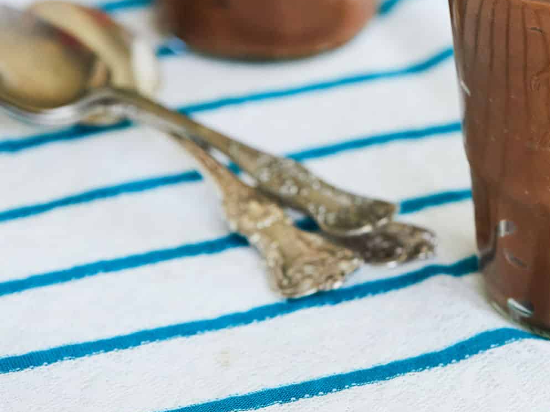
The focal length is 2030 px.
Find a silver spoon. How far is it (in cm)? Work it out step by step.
Position in the image: (144, 81)
Edges: (35, 3), (426, 257)
Apparent size = √((426 − 35)² + (257 − 3)²) = 466 px
Real size ≈ 12.3 cm
Distance from the camera = focal length × real size / apparent size = 2030 × 12.3 / 466 = 53.6 cm
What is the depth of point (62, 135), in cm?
52.1
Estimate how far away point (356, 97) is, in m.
0.545
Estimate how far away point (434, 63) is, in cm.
55.9
